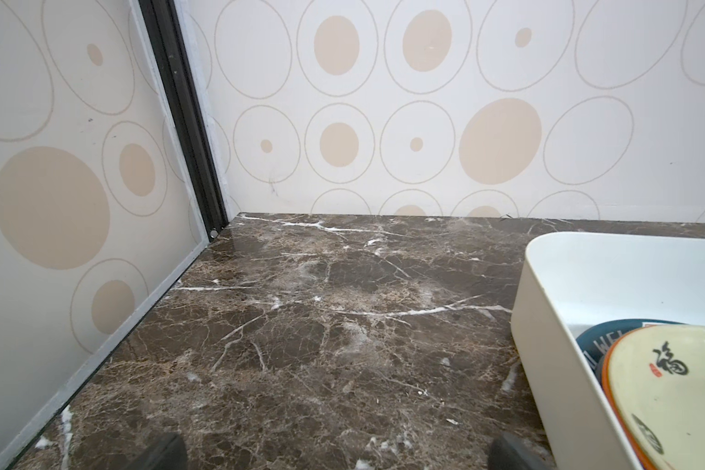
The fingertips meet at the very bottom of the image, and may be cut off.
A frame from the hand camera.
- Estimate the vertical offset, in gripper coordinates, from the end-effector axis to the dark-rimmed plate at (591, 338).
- The up/down offset of the dark-rimmed plate at (591, 338) from the tool axis, in the end effector's frame, is 0.05 metres down.
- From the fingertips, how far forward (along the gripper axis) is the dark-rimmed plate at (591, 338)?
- The axial distance from the jaws to the dark-rimmed plate at (591, 338) is 0.11 metres.
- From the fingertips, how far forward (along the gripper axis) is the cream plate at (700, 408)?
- The axial distance from the jaws to the cream plate at (700, 408) is 0.06 metres.
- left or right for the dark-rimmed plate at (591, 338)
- The dark-rimmed plate at (591, 338) lies to the gripper's right.
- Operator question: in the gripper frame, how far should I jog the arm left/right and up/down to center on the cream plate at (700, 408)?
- The sideways and vertical offset from the gripper's axis to the cream plate at (700, 408) is 0.20 metres to the right and 0.05 metres down.
